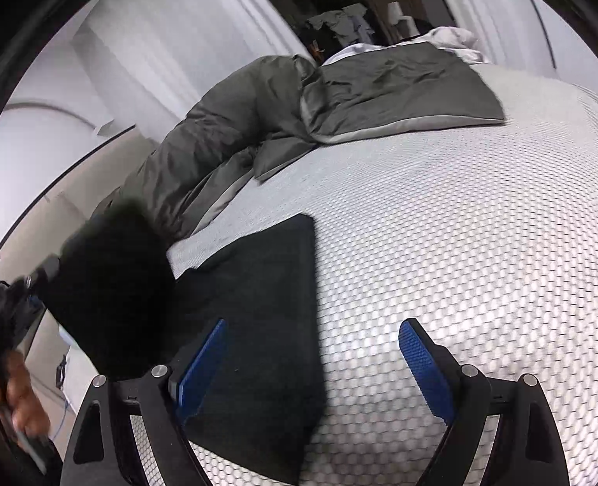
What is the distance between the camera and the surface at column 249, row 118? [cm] The camera is 65 centimeters from the surface at column 249, row 118.
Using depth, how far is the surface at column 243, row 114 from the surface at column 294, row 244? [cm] Best guess: 55 centimeters.
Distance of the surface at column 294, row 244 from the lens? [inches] It's about 12 inches away.
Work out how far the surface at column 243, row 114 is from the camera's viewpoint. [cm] I'd say 65 centimeters.
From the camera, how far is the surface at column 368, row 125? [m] That's 0.48 meters.
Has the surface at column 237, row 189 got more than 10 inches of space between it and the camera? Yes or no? Yes
